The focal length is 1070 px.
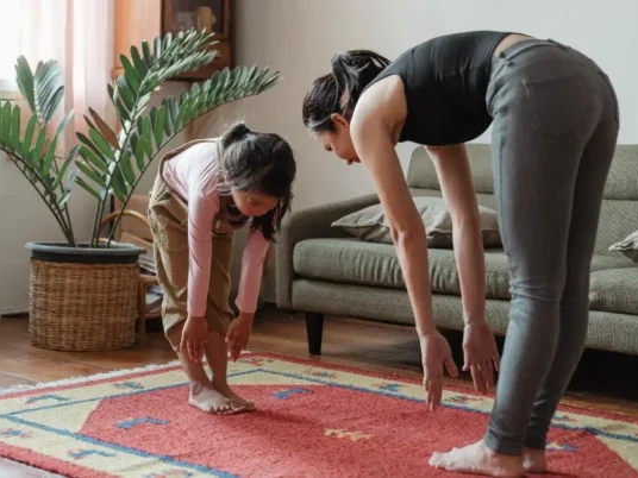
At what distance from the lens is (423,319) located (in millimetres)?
1847

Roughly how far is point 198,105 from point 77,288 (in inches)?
30.0

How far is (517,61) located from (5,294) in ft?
10.0

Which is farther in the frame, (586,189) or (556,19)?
(556,19)

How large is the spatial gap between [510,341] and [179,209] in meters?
1.01

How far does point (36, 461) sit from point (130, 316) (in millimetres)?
1597

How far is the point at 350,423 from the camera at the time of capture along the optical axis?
2529 millimetres

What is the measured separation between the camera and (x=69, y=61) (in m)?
4.31

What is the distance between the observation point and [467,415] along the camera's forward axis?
2.68m

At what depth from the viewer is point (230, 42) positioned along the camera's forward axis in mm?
4868

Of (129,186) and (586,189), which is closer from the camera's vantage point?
(586,189)

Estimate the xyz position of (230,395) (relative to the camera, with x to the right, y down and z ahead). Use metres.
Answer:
(-0.22, 0.39, 2.67)

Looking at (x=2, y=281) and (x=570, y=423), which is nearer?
(x=570, y=423)

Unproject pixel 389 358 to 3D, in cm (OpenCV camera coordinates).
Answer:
(24, 41, 366)

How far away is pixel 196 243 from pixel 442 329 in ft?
4.52

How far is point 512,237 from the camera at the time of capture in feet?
6.05

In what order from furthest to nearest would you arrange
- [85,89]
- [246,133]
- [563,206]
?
[85,89] > [246,133] > [563,206]

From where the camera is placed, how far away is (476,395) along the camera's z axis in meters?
2.95

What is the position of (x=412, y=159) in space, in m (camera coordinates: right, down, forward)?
(0.36, -0.31, 4.15)

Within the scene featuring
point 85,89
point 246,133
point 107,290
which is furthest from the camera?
point 85,89

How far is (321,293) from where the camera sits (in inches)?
140

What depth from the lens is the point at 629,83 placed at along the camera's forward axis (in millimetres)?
3862

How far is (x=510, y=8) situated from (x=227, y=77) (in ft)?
3.80
